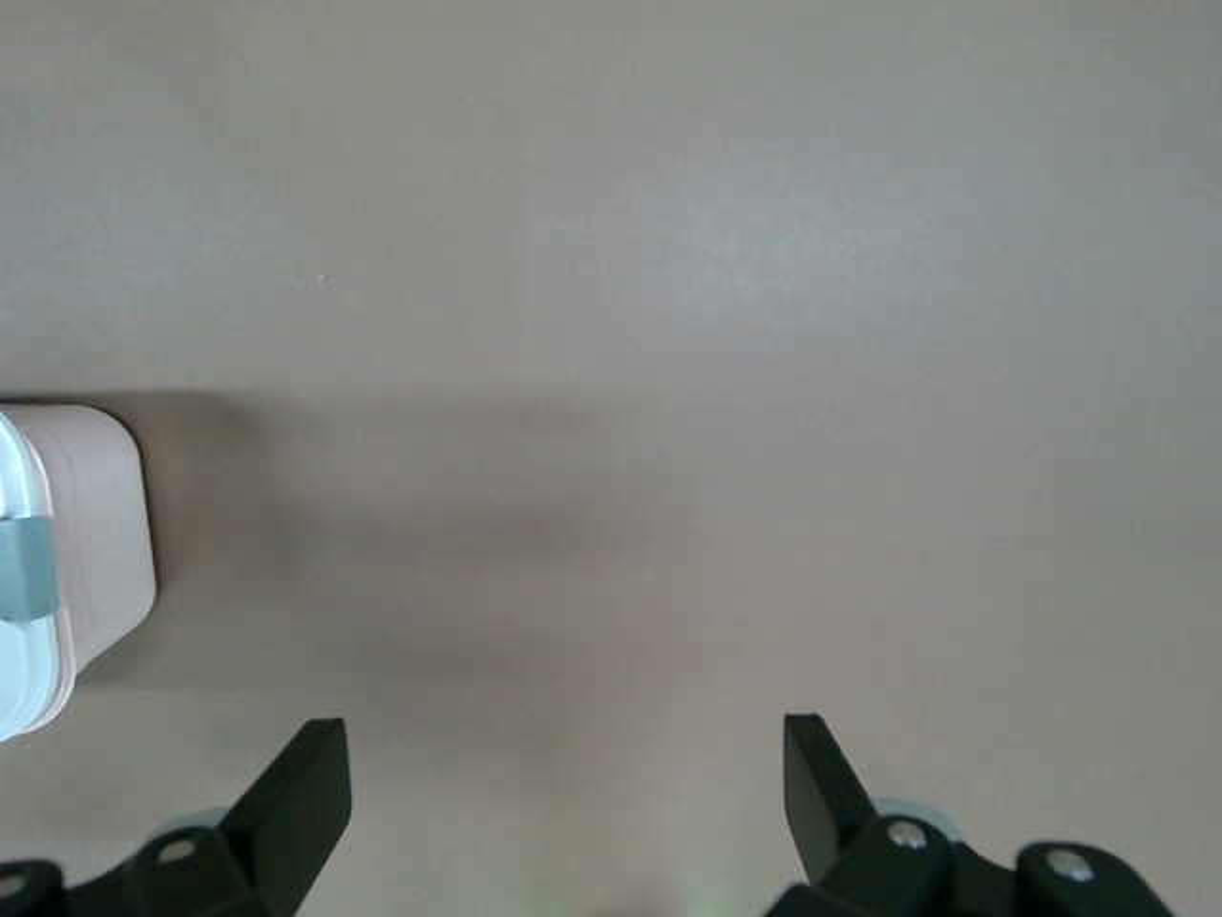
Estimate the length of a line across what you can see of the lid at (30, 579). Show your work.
Real size ≈ 18.3 cm
Opposite edges: (30, 457), (30, 725)
Apparent size = 725 − 457 = 268 px
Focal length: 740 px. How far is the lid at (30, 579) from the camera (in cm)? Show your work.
Depth = focal length × real size ÷ apparent size = 740 × 18.3 ÷ 268 = 50.5 cm
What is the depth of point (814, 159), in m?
0.541
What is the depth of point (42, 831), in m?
0.697
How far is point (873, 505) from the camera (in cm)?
59.2
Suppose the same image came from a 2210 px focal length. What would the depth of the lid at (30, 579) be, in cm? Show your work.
Depth = focal length × real size ÷ apparent size = 2210 × 18.3 ÷ 268 = 150.9 cm
